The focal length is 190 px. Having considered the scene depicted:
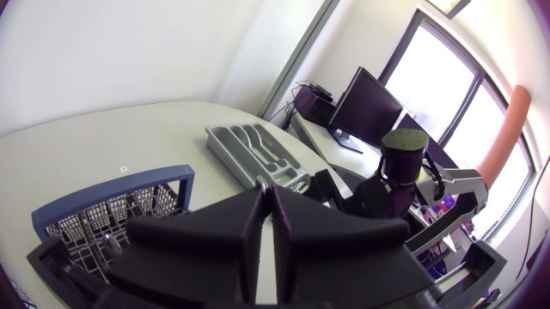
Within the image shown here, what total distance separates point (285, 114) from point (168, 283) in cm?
165.4

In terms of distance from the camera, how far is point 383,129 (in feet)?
4.626

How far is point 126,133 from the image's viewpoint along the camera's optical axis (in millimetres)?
459

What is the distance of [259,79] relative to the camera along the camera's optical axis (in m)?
1.236

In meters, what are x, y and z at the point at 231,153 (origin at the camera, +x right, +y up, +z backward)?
(-0.118, -0.044, -0.645)

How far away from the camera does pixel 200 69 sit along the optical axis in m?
0.770

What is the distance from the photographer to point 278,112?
5.046 ft

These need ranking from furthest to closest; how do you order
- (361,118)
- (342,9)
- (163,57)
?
(342,9), (361,118), (163,57)

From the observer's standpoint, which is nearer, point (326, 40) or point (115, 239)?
point (115, 239)

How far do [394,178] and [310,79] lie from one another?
2043mm

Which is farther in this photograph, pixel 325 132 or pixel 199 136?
pixel 325 132

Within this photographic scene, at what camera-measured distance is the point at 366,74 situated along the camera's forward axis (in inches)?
43.43

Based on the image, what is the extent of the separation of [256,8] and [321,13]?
0.316 m

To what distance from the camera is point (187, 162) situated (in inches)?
20.10

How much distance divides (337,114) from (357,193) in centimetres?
110.2

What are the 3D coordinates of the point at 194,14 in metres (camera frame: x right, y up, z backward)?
(-0.255, 0.445, -0.549)

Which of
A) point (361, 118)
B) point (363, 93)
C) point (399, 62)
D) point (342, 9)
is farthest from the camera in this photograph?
point (399, 62)

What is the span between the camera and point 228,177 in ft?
1.800

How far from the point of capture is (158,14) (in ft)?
1.449

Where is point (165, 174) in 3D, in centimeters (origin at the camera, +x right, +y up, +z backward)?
(-11.0, -3.8, -18.9)

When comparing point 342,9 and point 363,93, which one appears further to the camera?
point 342,9

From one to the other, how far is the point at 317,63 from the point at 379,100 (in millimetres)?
951

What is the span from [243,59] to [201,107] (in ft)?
1.199
